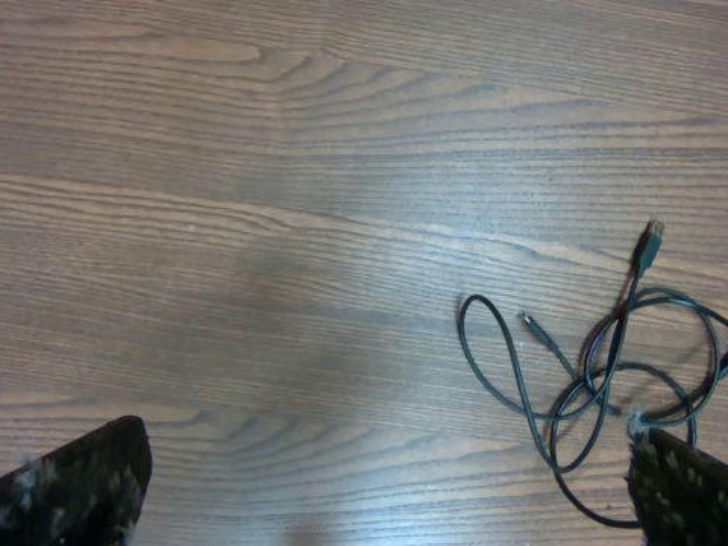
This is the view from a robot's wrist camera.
<question>Estimate depth: the point at (141, 255).
[a] 239 mm
[b] 147 mm
[c] 389 mm
[d] 633 mm</question>
<answer>[c] 389 mm</answer>
<question>Estimate depth: the point at (78, 254).
[a] 2527 mm
[b] 726 mm
[c] 390 mm
[d] 1355 mm</question>
<answer>[c] 390 mm</answer>
<question>Estimate depth: the point at (621, 240).
[a] 388 mm
[b] 1032 mm
[c] 633 mm</question>
<answer>[a] 388 mm</answer>
<question>Estimate depth: the point at (464, 401).
[a] 388 mm
[b] 249 mm</question>
<answer>[a] 388 mm</answer>
